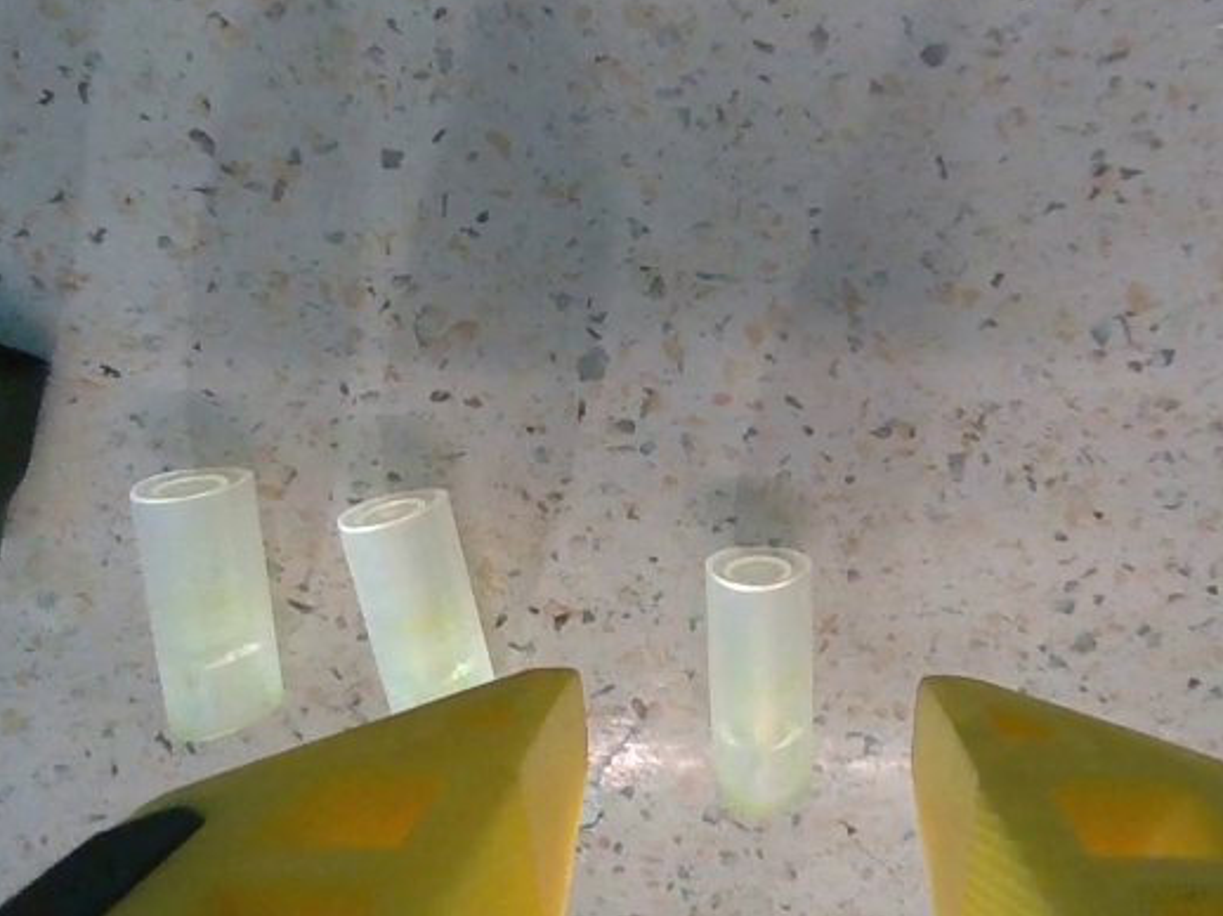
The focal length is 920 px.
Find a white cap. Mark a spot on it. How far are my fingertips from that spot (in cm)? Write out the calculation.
Where the fingertips would meet: at (746, 723), depth: about 9.3 cm
White cap: at (400, 541), depth: about 12.6 cm
Ahead = object depth - fingertip depth = 12.6 - 9.3 = 3.3 cm
Right of the fingertips: about -4.7 cm
Down from the fingertips: about -1.3 cm
Distance = sqrt(ahead^2 + right^2 + down^2) = sqrt(3.3^2 + (-4.7)^2 + (-1.3)^2) = 5.9 cm
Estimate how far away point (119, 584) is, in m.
0.137
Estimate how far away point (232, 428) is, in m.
0.132
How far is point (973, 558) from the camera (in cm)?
13.7
